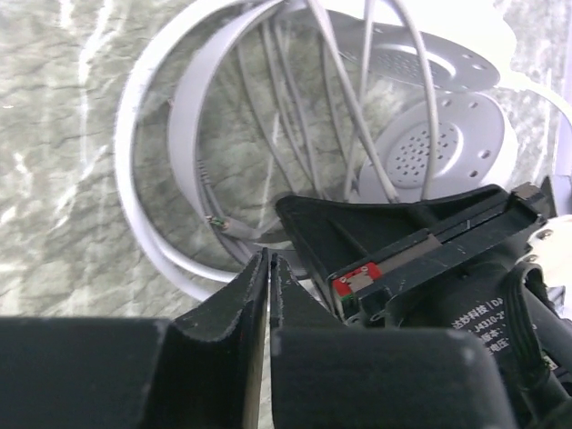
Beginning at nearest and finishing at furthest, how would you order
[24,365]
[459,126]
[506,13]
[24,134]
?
[24,365] → [24,134] → [459,126] → [506,13]

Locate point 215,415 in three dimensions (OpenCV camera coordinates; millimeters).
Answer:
(-13, 37, 64)

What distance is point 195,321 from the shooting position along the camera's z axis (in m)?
0.077

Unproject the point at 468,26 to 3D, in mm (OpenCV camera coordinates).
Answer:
(83, -85, 160)

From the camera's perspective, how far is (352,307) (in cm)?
14.7

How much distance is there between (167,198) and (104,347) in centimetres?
17.1

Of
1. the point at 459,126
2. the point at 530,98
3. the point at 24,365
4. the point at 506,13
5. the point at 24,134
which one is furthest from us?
the point at 530,98

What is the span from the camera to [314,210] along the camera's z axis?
0.678 feet

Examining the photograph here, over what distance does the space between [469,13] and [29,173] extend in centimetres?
21.2

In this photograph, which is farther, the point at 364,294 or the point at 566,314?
the point at 566,314

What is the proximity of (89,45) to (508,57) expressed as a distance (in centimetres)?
20.7

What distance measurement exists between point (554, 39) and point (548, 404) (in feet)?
1.439

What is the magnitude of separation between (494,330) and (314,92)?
17.1cm

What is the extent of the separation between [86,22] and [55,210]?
8.7 centimetres

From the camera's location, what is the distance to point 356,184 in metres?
0.269

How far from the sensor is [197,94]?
153 millimetres

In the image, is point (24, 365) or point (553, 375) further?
point (553, 375)

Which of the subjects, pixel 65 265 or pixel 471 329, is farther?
pixel 65 265

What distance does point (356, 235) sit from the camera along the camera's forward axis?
0.604 ft

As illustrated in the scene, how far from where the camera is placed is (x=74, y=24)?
0.513ft

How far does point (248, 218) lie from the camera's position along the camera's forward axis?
8.94 inches

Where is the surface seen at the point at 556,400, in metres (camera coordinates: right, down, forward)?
(0.083, 0.057, 0.109)

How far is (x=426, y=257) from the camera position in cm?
14.5
